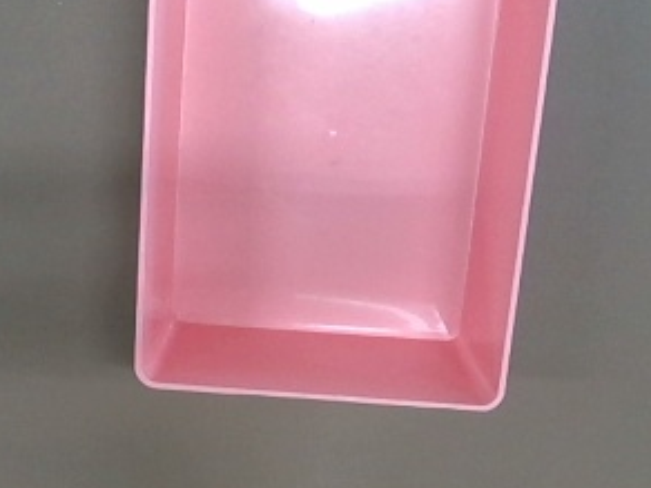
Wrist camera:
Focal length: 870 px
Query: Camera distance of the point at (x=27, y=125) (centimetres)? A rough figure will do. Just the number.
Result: 61
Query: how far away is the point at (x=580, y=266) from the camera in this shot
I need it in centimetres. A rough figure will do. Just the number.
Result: 66
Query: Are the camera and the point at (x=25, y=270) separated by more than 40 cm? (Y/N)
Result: Y
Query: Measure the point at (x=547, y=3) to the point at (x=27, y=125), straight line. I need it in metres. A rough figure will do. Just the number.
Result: 0.36
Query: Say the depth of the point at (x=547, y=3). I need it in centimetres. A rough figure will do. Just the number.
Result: 52
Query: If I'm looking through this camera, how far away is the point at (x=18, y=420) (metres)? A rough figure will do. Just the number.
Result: 0.67
